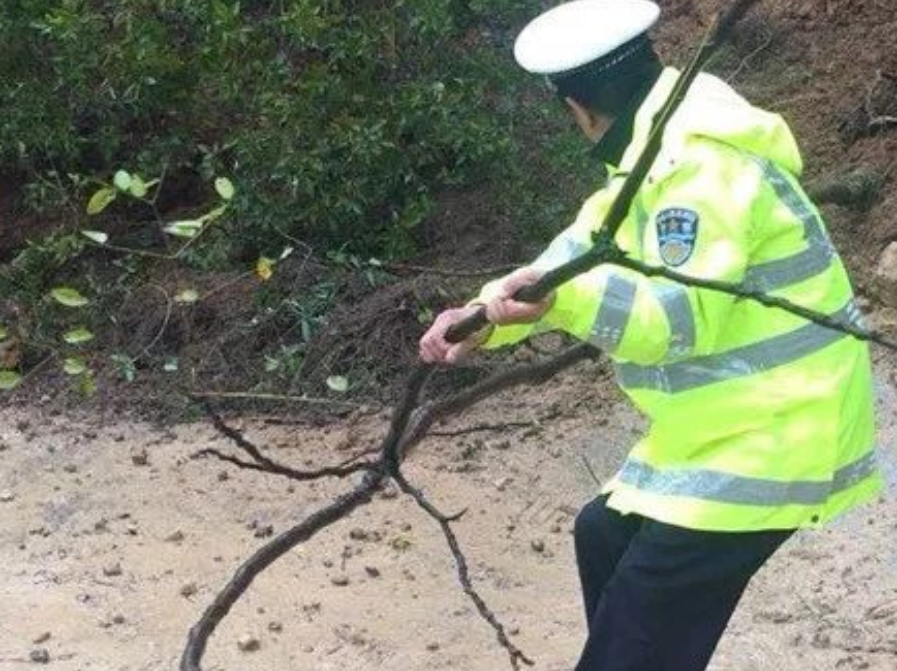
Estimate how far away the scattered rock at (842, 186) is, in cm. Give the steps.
Opposite edges: (808, 189), (881, 189)
Actual span ≈ 28.2 cm
Span in pixels = 881 − 808 = 73 px
Focal length ≈ 1540 px
Distance from the camera = focal length × actual span / span in pixels = 1540 × 28.2 / 73 = 594.9 cm
